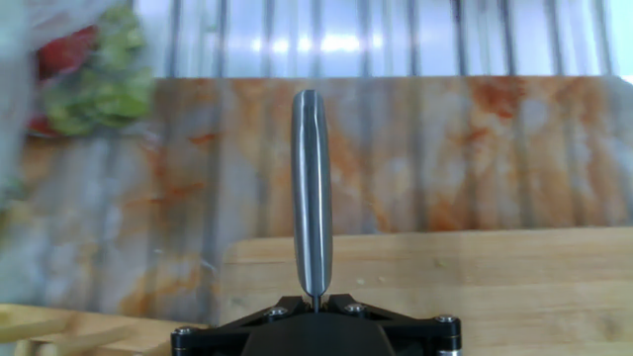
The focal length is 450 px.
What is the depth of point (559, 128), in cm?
36.0
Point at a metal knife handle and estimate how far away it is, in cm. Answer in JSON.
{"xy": [311, 153], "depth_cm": 16.2}
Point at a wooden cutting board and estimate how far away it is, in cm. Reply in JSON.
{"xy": [535, 286], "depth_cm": 31.4}
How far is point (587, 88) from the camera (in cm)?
36.8
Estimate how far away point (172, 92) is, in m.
0.368
